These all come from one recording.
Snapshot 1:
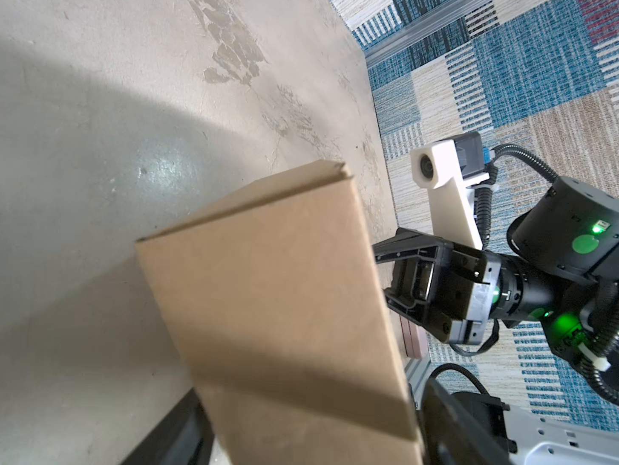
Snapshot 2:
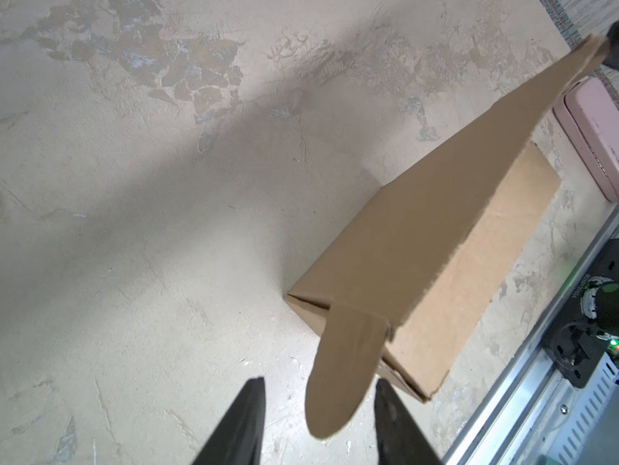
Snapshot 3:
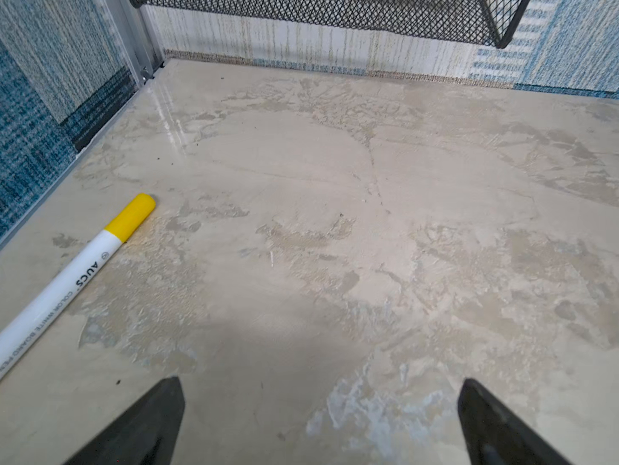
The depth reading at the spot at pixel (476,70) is 37.1 cm.
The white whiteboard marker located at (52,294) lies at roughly 17.3 cm from the camera.
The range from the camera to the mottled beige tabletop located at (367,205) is 23.1 cm.
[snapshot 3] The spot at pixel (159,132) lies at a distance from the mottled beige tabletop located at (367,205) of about 21.1 cm.
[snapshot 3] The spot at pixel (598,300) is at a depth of 18.5 cm.
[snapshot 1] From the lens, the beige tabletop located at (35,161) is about 14.9 cm away.
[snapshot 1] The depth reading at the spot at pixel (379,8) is 66.7 cm.
